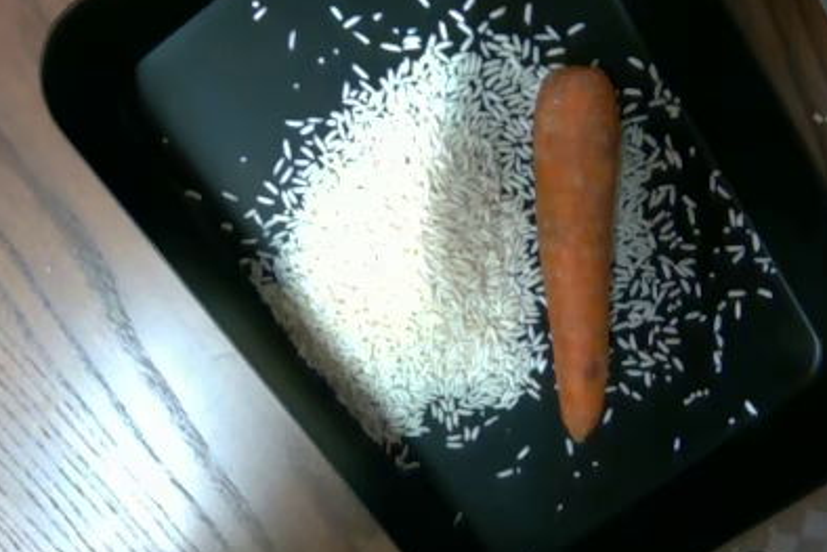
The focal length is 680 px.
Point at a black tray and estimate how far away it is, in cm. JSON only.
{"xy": [164, 68], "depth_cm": 23.7}
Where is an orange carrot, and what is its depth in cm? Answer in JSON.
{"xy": [576, 101], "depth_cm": 21.6}
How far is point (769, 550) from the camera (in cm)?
28.0
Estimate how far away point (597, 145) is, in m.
0.219
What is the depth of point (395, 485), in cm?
27.2
